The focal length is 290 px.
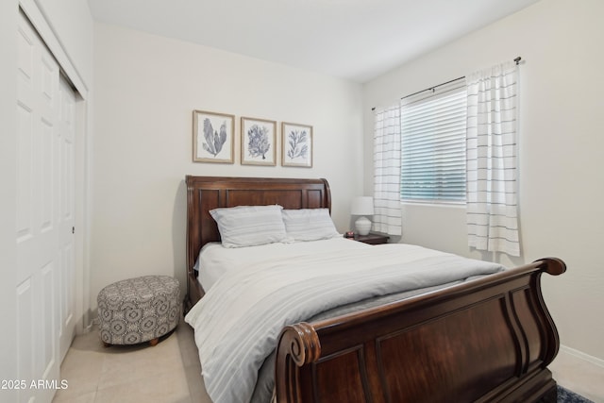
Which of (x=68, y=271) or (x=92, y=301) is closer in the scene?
(x=68, y=271)

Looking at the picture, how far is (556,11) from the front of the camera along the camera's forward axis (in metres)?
2.22

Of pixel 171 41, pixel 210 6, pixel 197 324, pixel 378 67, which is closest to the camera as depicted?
pixel 197 324

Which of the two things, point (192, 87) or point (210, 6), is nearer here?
point (210, 6)

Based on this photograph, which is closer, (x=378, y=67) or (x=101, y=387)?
(x=101, y=387)

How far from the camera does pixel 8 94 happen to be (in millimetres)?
1023

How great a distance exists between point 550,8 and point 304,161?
8.49 feet

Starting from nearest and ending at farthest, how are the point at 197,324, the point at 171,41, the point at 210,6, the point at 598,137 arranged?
the point at 197,324 < the point at 598,137 < the point at 210,6 < the point at 171,41

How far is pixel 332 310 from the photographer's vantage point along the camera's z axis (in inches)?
47.9

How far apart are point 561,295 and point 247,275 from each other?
2416mm

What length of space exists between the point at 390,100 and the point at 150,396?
376 cm

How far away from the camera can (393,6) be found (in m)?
2.40

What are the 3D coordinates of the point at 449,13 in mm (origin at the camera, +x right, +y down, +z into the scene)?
(1283, -1632, 2492)

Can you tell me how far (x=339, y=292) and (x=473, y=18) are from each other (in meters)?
2.77

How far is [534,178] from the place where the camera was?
2.36 meters

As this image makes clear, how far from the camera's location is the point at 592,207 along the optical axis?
6.77ft

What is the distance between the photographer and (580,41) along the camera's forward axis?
2113 millimetres

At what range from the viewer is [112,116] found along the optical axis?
8.78 ft

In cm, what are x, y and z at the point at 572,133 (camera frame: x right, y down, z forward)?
(204, -51, 216)

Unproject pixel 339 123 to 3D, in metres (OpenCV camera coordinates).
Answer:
(0.51, -1.07, 3.94)

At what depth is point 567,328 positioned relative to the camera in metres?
2.20

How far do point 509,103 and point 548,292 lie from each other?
1.59 meters

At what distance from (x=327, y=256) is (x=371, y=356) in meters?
0.99
